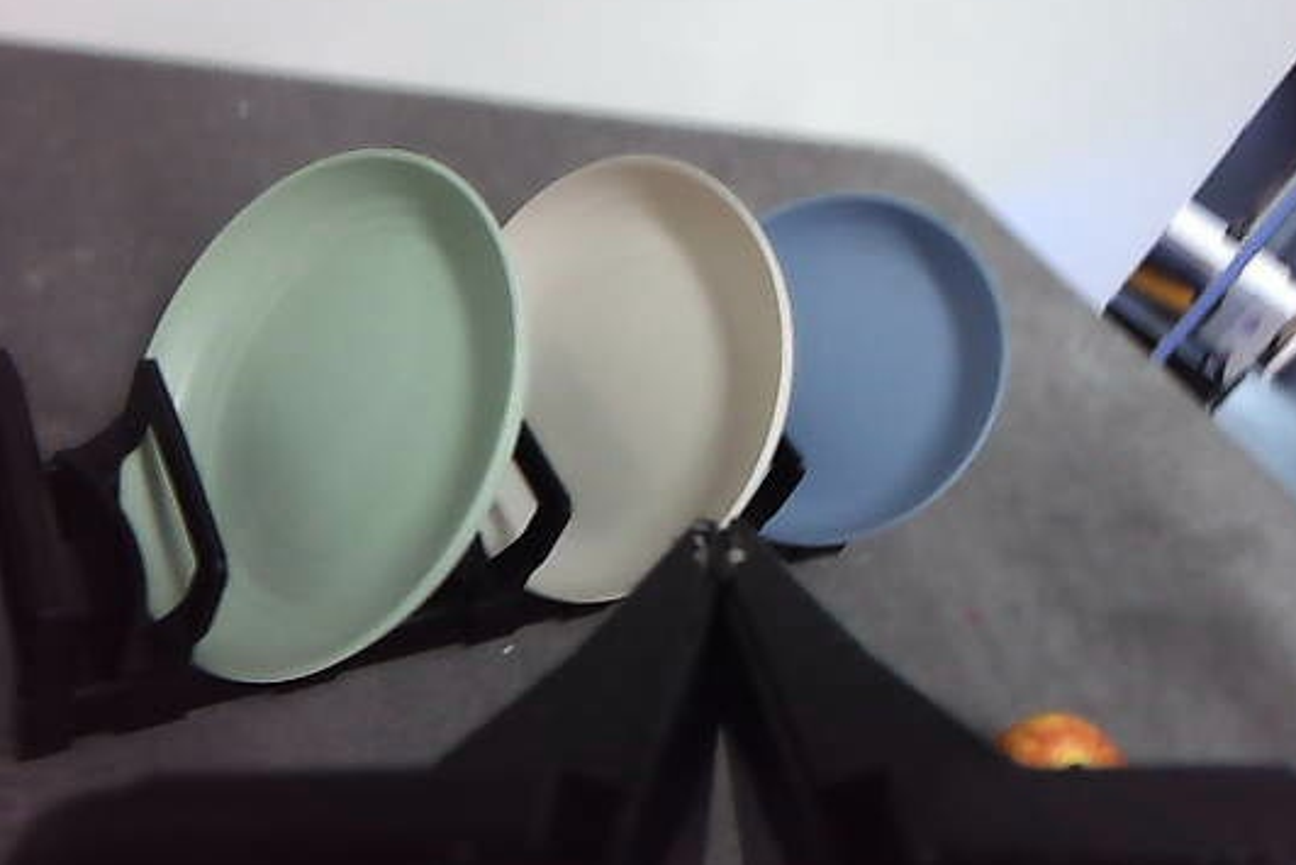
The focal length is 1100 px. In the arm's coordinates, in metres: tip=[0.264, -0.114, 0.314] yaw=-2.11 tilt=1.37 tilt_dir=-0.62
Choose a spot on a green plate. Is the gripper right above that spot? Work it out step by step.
Green plate: at (339, 339)
Going straight down, the gripper lands: below the picture
Gap right in the picture ≈ -0.079 m
Gap up in the picture ≈ 0.274 m
Picture right, in the arm's axes = (cos(yaw), sin(yaw)) = (cos(-2.11), sin(-2.11)) = (-0.513, -0.858)
Picture up, in the arm's axes = (-sin(yaw), cos(yaw)) = (0.858, -0.513)
Move = gap right * picture right + gap up * picture up = -0.079 * (-0.513, -0.858) + 0.274 * (0.858, -0.513) = (0.276, -0.073) m
Target = tip + move = (0.264, -0.114) + (0.276, -0.073) = (0.540, -0.187) m
Length of the move = sqrt(0.276^2 + (-0.073)^2) = 0.285 m
Lined up (within 0.02 m)? 0.285 >= 0.02, so no
